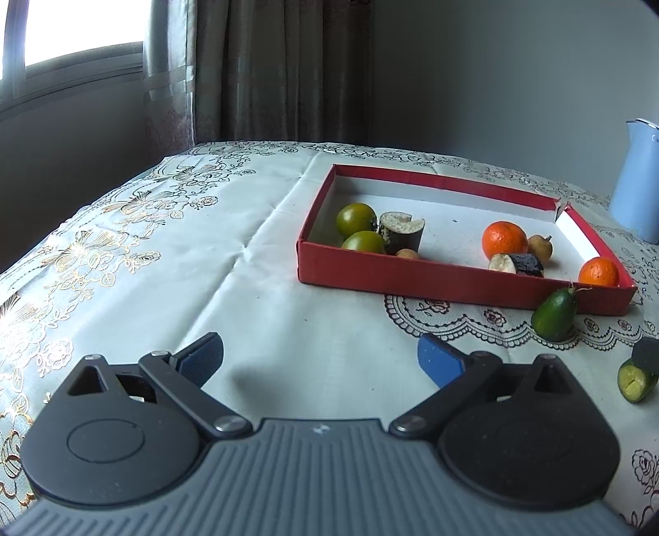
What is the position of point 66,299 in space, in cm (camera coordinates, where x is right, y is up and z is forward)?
(-20.6, -3.1, 18.3)

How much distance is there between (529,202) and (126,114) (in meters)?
0.855

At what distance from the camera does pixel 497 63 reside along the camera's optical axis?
80.3 cm

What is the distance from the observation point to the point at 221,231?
0.276m

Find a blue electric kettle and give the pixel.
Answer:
(638, 181)

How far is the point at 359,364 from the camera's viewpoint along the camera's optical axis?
0.524 feet

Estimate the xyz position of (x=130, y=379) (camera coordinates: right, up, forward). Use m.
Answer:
(-0.062, -0.039, 0.081)

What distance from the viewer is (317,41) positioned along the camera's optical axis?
0.768m

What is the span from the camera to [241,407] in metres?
0.133

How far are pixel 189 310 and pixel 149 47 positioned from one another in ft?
2.352

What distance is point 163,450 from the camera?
1.87 inches

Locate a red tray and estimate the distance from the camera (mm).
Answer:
[412,273], 192 mm

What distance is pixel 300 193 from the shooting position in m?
0.356

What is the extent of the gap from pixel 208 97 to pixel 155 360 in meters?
0.683

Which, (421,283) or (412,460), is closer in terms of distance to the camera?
(412,460)

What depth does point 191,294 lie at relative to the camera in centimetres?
20.2

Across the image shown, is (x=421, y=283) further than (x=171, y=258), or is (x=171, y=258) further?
(x=171, y=258)

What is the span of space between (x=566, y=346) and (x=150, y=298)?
0.302 meters

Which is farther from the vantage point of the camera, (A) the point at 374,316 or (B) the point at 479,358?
(A) the point at 374,316
